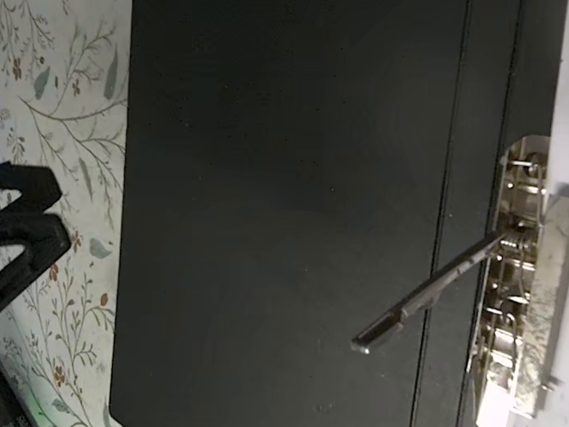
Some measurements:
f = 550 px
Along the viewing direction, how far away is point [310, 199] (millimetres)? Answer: That's 253 mm.
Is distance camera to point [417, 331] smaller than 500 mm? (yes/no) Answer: Yes
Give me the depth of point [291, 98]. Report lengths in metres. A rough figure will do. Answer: Roughly 0.26 m.
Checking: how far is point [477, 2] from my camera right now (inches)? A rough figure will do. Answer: About 7 in from the camera.
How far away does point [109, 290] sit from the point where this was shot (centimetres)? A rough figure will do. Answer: Roughly 39 cm from the viewpoint.
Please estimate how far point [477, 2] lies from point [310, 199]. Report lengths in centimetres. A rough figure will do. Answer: Close to 11 cm.
